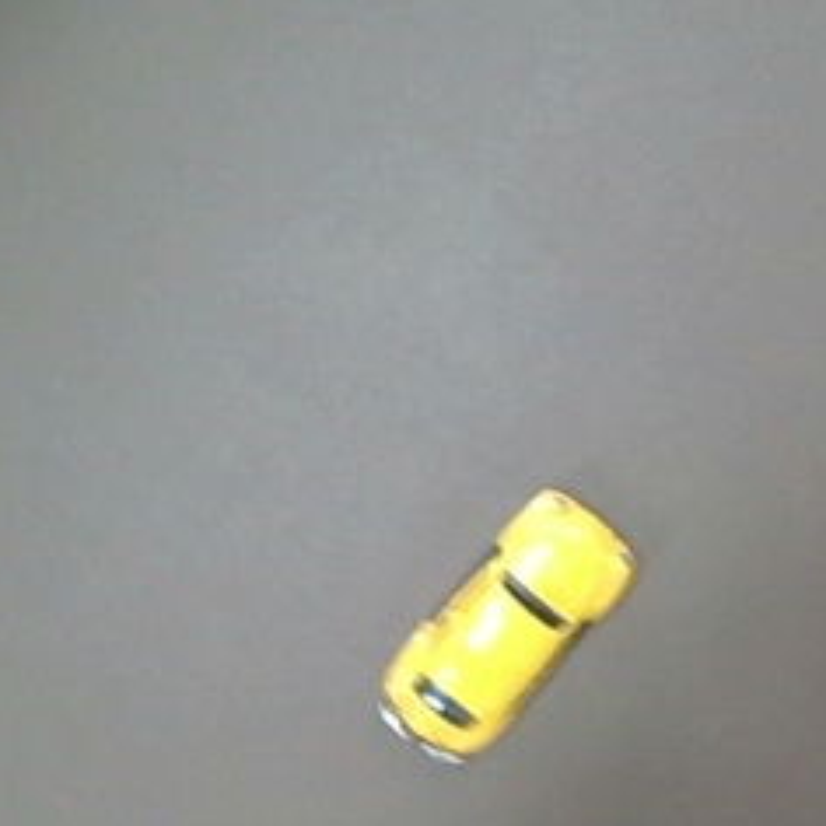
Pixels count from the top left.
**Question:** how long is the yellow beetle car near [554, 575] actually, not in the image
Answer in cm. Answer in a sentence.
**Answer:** It's about 10.7 centimeters long.

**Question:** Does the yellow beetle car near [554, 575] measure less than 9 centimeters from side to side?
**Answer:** Yes

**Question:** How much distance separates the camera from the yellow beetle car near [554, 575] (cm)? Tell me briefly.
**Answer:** About 49.3 centimeters.

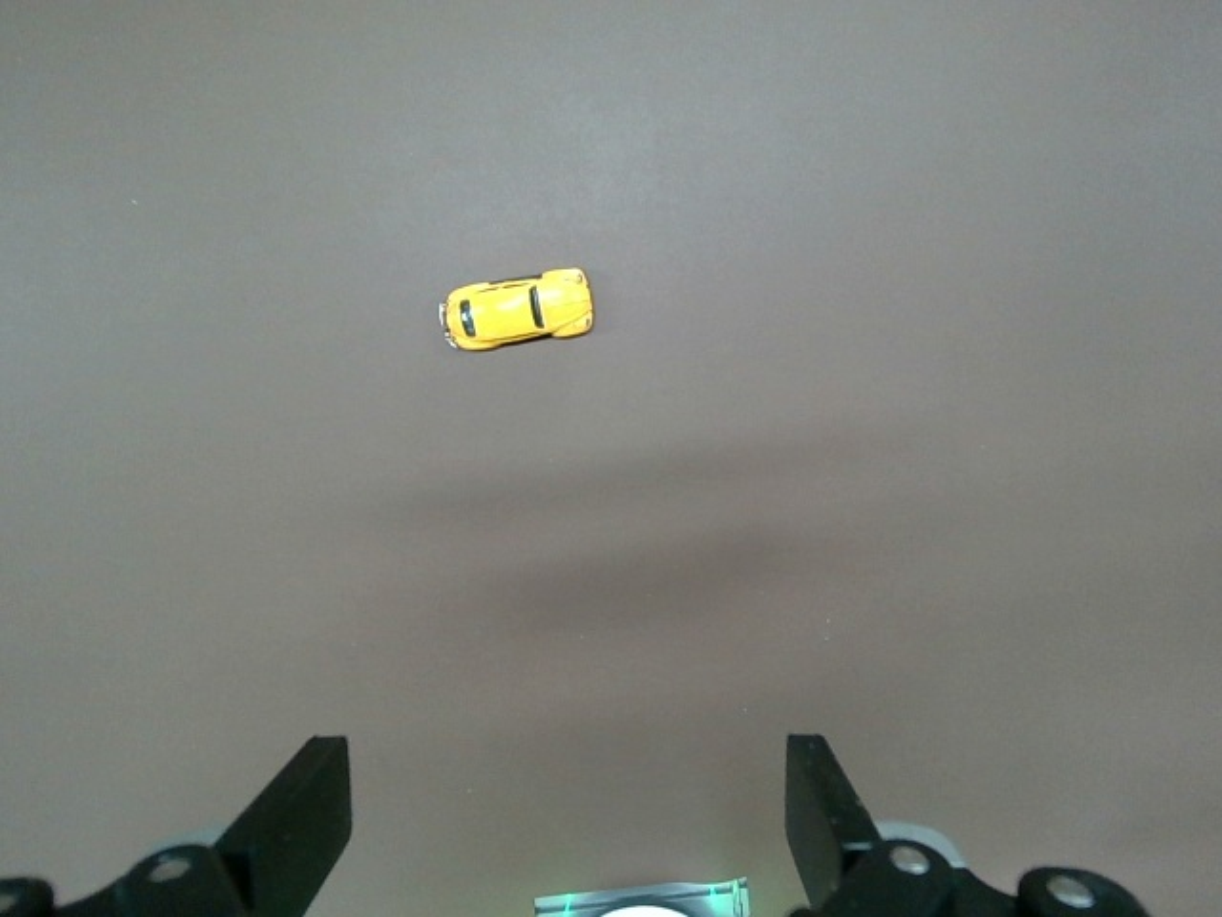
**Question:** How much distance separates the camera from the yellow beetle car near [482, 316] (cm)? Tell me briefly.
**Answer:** About 51.7 centimeters.

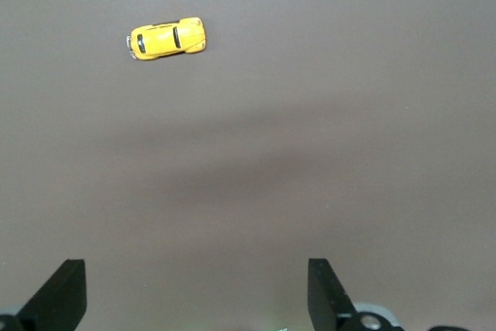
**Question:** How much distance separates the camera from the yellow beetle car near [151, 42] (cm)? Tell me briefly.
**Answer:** About 51.4 centimeters.

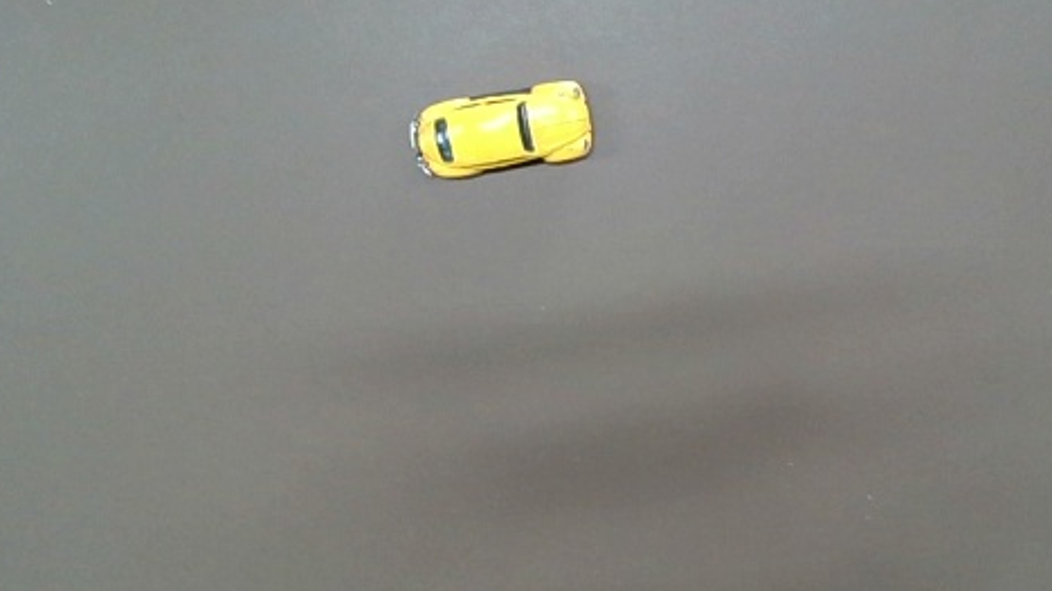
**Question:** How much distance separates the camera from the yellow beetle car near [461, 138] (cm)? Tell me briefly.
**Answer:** About 51.5 centimeters.

